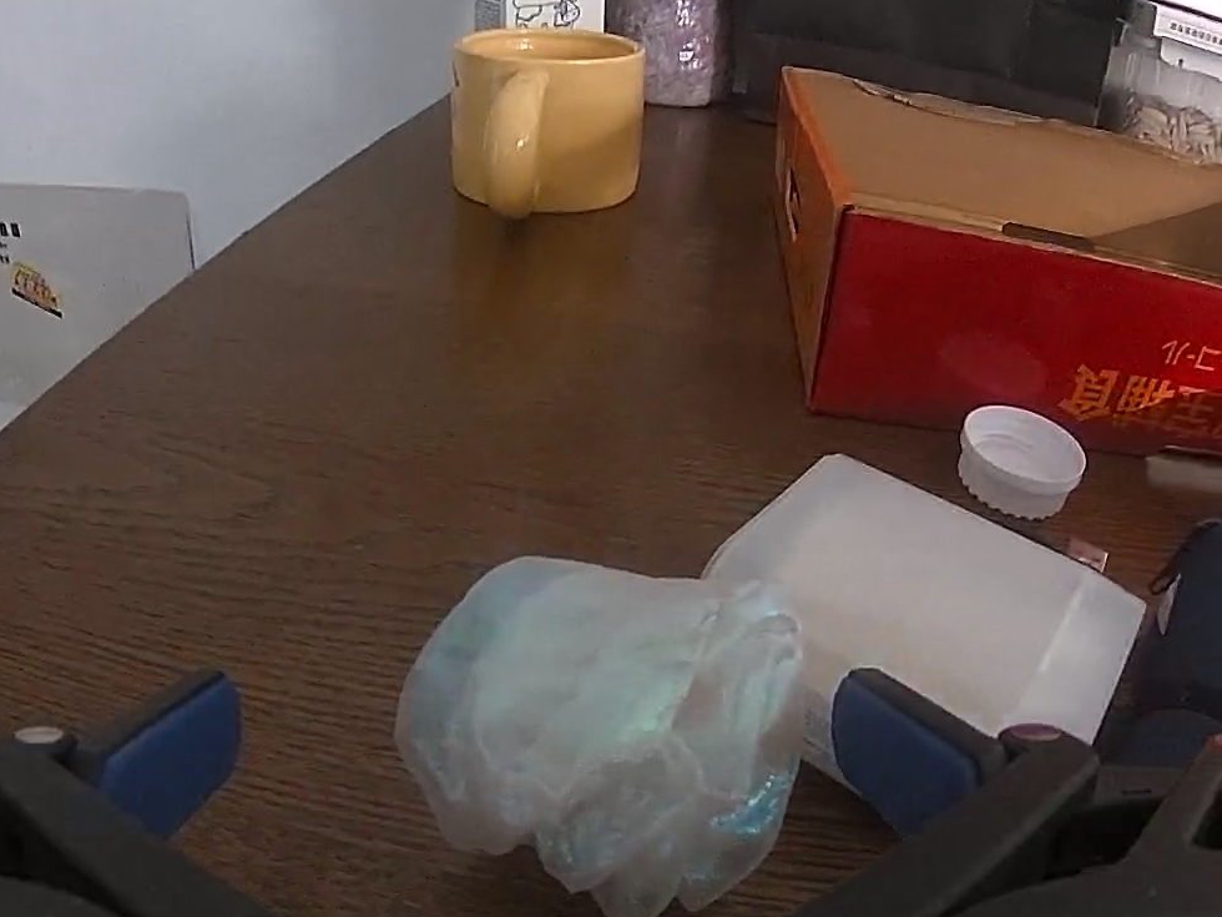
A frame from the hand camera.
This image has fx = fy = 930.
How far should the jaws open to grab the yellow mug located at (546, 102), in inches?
Roughly 3.6 in
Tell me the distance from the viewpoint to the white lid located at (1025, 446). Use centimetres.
Roughly 25.6 cm
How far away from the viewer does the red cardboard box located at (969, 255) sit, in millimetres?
Roughly 250 mm
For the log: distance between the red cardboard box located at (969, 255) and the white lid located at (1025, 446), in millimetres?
Roughly 60 mm
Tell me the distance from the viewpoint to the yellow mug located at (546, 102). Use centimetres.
Roughly 39.9 cm
